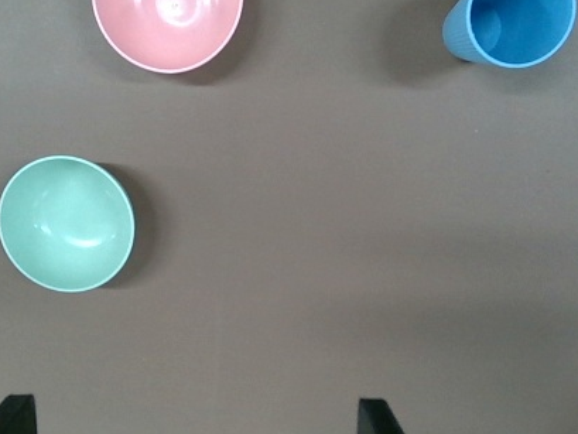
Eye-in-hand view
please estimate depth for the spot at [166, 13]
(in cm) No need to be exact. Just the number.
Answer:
51
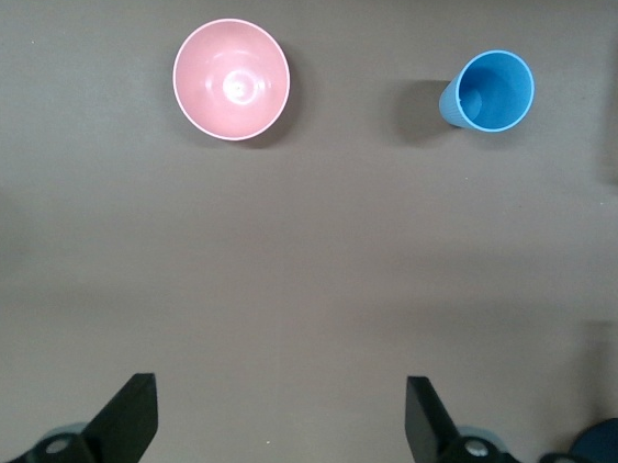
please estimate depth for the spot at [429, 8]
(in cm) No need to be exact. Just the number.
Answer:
52
